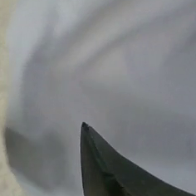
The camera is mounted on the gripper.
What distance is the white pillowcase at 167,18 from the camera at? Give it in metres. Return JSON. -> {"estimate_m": 0.179}
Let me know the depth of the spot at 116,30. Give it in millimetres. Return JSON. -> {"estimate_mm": 174}
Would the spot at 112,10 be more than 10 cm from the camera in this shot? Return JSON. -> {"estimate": true}
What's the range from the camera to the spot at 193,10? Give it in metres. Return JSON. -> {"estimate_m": 0.182}
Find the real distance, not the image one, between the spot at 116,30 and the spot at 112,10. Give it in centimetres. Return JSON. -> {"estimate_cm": 1.1}
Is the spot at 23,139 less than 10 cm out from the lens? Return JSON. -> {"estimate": false}
